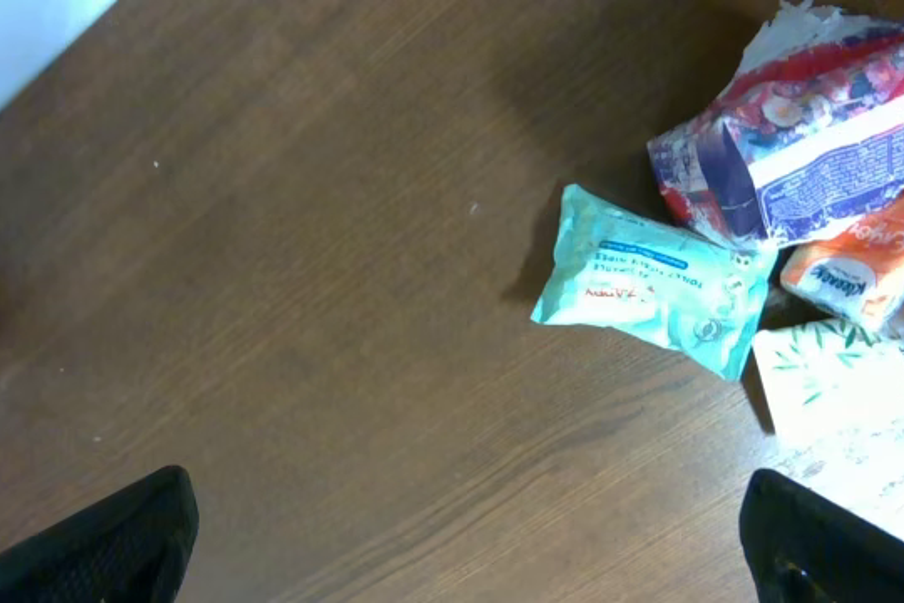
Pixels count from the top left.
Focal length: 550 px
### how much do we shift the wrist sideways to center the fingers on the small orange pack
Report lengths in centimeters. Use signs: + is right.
20.4

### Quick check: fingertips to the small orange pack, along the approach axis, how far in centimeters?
19.0

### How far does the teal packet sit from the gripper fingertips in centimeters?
23.7

